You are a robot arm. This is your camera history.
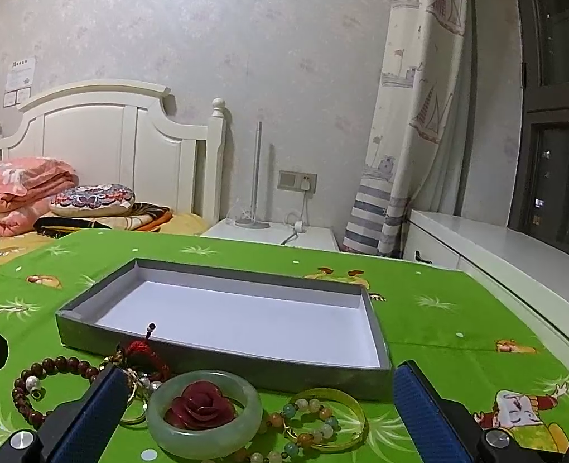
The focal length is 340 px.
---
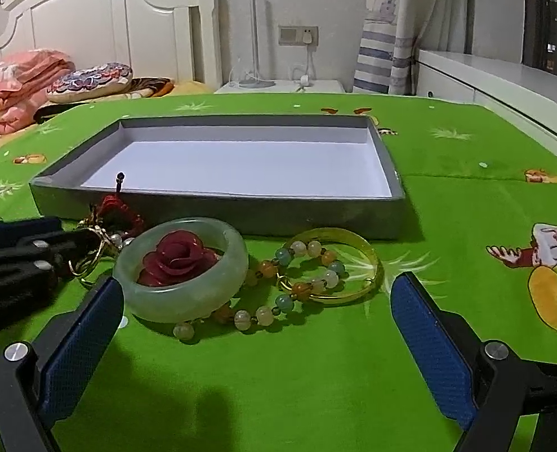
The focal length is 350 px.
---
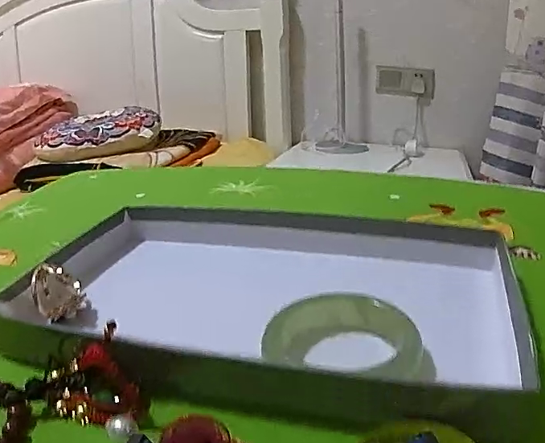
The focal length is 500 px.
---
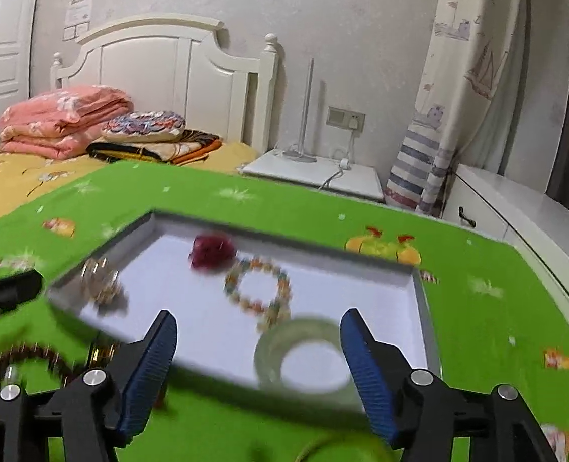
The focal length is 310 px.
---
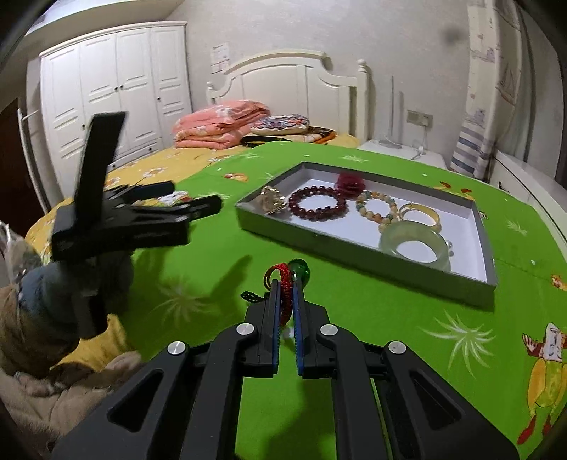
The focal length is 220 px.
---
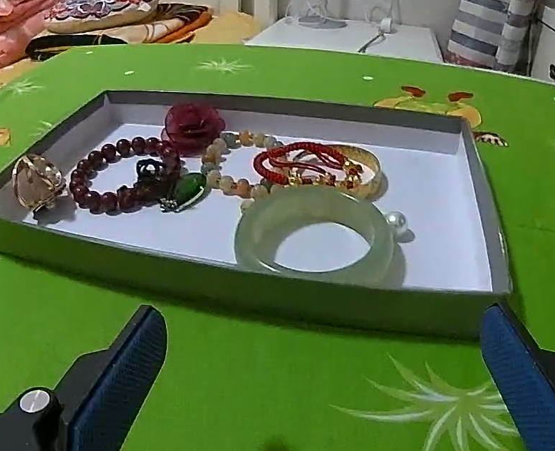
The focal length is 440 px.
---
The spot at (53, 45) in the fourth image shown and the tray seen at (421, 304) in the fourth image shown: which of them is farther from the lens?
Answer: the spot at (53, 45) in the fourth image shown
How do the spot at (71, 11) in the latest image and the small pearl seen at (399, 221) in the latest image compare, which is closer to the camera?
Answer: the small pearl seen at (399, 221) in the latest image
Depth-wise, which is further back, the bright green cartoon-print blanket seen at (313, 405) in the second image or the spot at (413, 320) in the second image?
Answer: the bright green cartoon-print blanket seen at (313, 405) in the second image
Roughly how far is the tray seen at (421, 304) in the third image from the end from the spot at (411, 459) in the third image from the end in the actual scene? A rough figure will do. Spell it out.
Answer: twenty-two centimetres
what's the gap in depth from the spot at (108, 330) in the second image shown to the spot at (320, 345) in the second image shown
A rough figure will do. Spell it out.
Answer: seven centimetres
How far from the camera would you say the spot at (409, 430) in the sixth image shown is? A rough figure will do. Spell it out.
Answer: fifteen centimetres
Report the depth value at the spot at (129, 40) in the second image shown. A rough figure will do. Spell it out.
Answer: one hundred thirty-six centimetres
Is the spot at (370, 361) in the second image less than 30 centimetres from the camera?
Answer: yes
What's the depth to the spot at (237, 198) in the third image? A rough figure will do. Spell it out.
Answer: fifty-one centimetres
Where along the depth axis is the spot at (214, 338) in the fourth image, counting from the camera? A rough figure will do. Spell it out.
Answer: twenty-two centimetres
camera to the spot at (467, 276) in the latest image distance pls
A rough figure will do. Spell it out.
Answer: twenty-one centimetres
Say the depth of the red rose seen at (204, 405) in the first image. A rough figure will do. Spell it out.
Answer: twenty centimetres
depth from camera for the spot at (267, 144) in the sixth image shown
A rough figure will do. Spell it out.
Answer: thirty-one centimetres
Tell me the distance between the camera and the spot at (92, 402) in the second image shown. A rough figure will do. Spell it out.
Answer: thirteen centimetres
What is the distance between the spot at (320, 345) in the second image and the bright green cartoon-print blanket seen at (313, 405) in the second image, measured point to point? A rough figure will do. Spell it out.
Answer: three centimetres
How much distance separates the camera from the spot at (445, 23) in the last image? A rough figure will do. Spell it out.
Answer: one hundred twenty-eight centimetres
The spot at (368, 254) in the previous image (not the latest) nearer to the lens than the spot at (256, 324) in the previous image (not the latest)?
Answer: no
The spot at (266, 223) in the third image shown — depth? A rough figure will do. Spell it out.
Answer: thirty-seven centimetres
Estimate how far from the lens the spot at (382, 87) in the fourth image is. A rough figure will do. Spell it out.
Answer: one hundred twenty-seven centimetres
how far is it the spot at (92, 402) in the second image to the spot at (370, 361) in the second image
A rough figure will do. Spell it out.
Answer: thirteen centimetres
